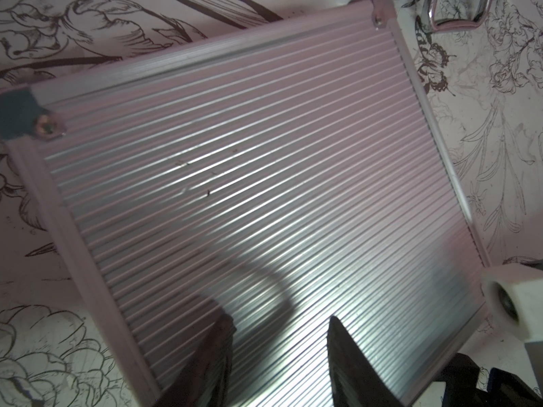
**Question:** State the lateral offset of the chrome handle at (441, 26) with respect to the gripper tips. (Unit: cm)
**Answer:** 17 centimeters to the right, roughly.

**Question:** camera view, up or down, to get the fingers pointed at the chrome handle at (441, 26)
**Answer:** It has to go up to point at the chrome handle at (441, 26).

